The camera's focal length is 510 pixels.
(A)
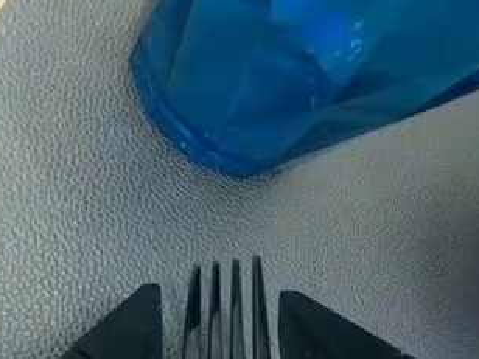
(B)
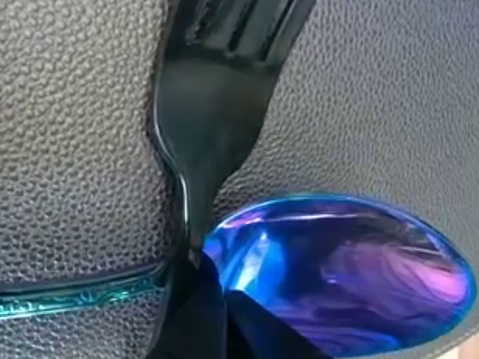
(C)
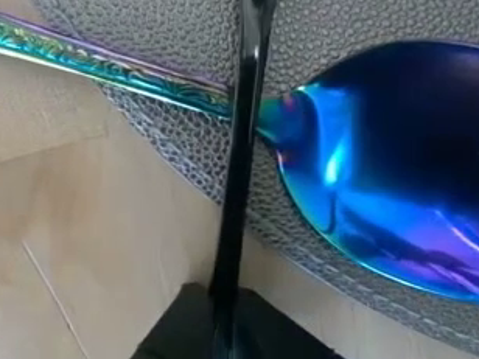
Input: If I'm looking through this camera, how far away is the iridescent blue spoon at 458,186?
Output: 3.9 inches
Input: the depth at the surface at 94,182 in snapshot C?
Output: 3.7 inches
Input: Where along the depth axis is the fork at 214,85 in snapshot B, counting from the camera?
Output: 4.1 inches
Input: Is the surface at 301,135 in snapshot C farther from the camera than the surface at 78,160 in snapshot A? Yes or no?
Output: No
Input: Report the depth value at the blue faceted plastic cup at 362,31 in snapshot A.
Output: 3.8 inches
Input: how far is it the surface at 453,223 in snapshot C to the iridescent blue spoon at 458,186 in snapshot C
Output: 0.3 inches
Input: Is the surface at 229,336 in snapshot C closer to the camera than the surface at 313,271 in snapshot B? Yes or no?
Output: Yes
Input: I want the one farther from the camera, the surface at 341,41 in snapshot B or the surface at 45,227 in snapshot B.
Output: The surface at 341,41 in snapshot B
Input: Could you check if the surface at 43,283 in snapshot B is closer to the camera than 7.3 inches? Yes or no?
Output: Yes
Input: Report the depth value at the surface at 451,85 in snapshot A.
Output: 4.0 inches
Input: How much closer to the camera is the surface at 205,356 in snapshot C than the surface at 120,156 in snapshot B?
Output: 1.0 inches
